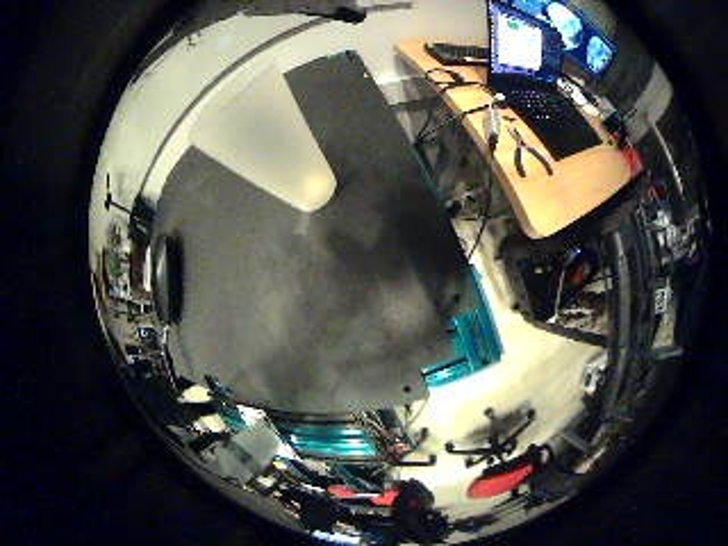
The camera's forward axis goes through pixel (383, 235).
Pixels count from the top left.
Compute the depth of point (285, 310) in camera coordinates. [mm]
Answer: ~192 mm
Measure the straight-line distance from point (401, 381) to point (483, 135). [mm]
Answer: ~390 mm
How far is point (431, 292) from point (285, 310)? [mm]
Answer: ~189 mm
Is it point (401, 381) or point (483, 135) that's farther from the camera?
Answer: point (483, 135)
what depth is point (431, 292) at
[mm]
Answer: ~192 mm
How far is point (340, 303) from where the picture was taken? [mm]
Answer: ~193 mm
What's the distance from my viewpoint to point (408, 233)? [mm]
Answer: ~210 mm
